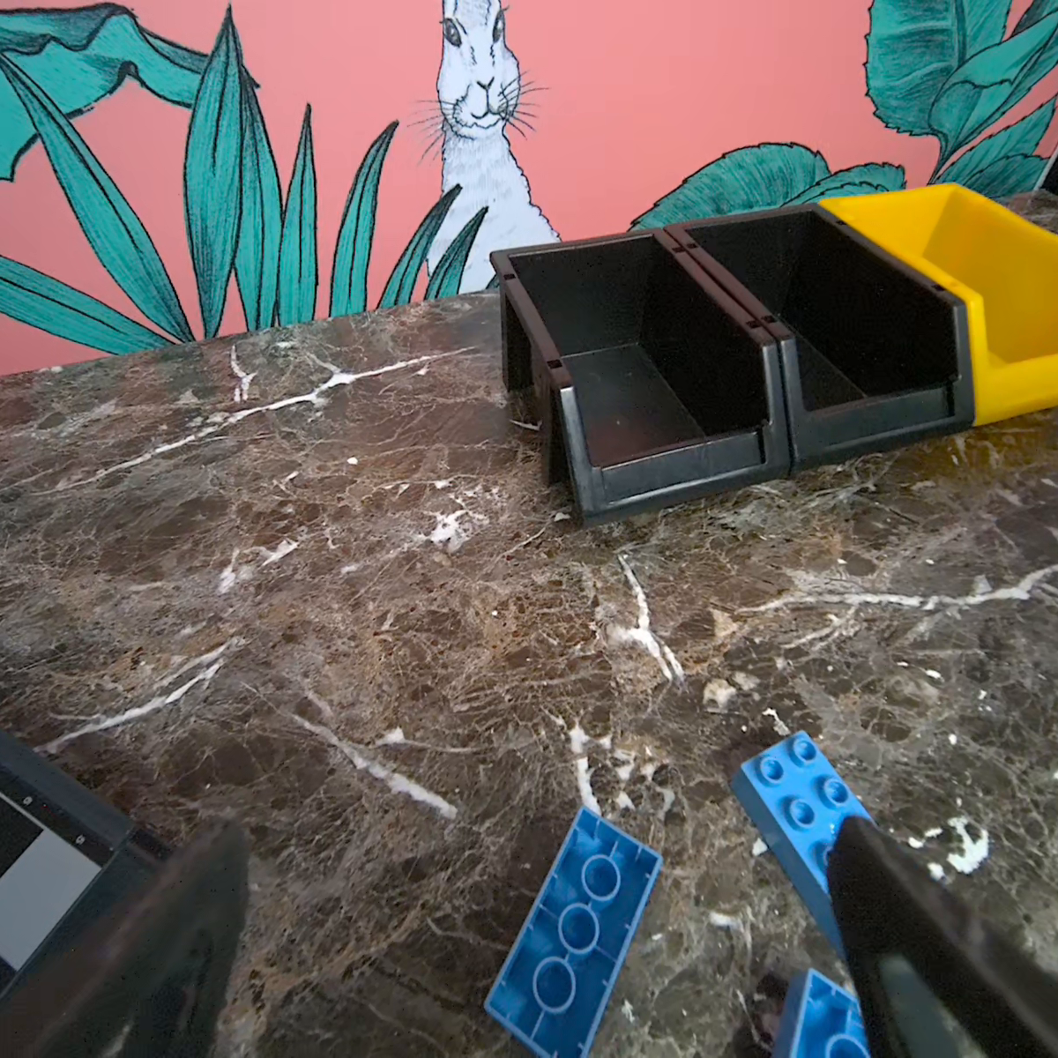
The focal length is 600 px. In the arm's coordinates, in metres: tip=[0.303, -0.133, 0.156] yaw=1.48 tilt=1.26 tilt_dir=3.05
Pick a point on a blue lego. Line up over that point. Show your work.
Blue lego: pixel (562, 964)
Where the gripper would land: (528, 1002)
Offset right in the picture ≈ 0.011 m
Offset up in the picture ≈ 0.008 m
Picture right, in the arm's axes = (cos(yaw), sin(yaw)) = (cos(1.48), sin(1.48)) = (0.091, 0.996)
Picture up, in the arm's axes = (-sin(yaw), cos(yaw)) = (-0.996, 0.091)
Move = offset right × picture right + offset up × picture up = 0.011 × (0.091, 0.996) + 0.008 × (-0.996, 0.091) = (-0.007, 0.012) m
Goal = tip + move = (0.303, -0.133) + (-0.007, 0.012) = (0.296, -0.121) m
Distance to move = √((-0.007)² + 0.012²) = 0.014 m
Lined up before moving (within 0.02 m)? 0.014 < 0.02, so yes
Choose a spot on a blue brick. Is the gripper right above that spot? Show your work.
Blue brick: pixel (792, 791)
Where the gripper would land: (528, 1002)
Offset right in the picture ≈ 0.099 m
Offset up in the picture ≈ 0.057 m
Picture right, in the arm's axes = (cos(yaw), sin(yaw)) = (cos(1.48), sin(1.48)) = (0.091, 0.996)
Picture up, in the arm's axes = (-sin(yaw), cos(yaw)) = (-0.996, 0.091)
Move = offset right × picture right + offset up × picture up = 0.099 × (0.091, 0.996) + 0.057 × (-0.996, 0.091) = (-0.048, 0.104) m
Goal = tip + move = (0.303, -0.133) + (-0.048, 0.104) = (0.255, -0.029) m
Distance to move = √((-0.048)² + 0.104²) = 0.115 m
Lined up (within 0.02 m)? 0.115 ≥ 0.02, so no
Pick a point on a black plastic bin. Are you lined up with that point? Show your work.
Black plastic bin: pixel (639, 350)
Where the gripper would land: (528, 1002)
Offset right in the picture ≈ 0.086 m
Offset up in the picture ≈ 0.360 m
Picture right, in the arm's axes = (cos(yaw), sin(yaw)) = (cos(1.48), sin(1.48)) = (0.091, 0.996)
Picture up, in the arm's axes = (-sin(yaw), cos(yaw)) = (-0.996, 0.091)
Move = offset right × picture right + offset up × picture up = 0.086 × (0.091, 0.996) + 0.360 × (-0.996, 0.091) = (-0.351, 0.118) m
Goal = tip + move = (0.303, -0.133) + (-0.351, 0.118) = (-0.048, -0.015) m
Distance to move = √((-0.351)² + 0.118²) = 0.370 m
Lined up (within 0.02 m)? 0.370 ≥ 0.02, so no
